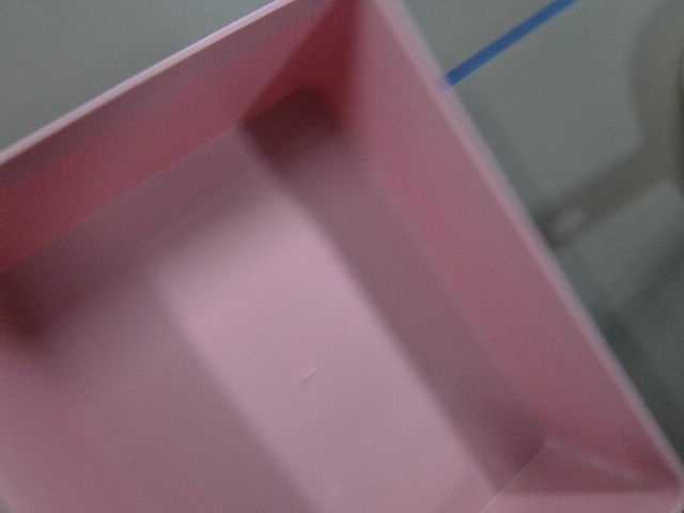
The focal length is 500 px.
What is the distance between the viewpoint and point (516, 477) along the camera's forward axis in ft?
1.112

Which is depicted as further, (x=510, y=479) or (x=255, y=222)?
(x=510, y=479)

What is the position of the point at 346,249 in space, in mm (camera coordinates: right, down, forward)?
(3, -6, 320)

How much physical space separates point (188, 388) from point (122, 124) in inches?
5.90

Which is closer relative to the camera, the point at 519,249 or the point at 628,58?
the point at 519,249

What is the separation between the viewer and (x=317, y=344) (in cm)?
31.0

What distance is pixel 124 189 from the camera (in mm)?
285

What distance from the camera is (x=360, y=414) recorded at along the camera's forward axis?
0.313 m

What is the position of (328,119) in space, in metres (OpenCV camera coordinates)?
(-0.009, -0.092, 0.326)

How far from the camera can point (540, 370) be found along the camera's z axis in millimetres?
314

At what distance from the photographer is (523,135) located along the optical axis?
0.372 m

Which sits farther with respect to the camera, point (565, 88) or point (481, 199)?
point (565, 88)

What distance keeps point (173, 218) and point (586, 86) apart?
0.328 metres

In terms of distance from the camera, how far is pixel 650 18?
41.6cm

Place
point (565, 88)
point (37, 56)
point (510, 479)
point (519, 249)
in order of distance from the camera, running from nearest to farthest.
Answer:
1. point (519, 249)
2. point (37, 56)
3. point (510, 479)
4. point (565, 88)

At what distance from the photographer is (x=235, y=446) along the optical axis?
292 millimetres

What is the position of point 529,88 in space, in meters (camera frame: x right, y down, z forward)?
(0.142, -0.130, 0.377)

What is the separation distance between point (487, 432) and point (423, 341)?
0.255 feet

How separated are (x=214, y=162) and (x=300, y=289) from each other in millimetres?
94

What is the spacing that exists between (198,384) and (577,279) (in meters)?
0.278

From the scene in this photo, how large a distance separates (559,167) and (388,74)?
18.3cm

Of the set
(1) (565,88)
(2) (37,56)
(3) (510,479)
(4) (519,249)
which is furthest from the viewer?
(1) (565,88)

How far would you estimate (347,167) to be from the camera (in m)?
0.326
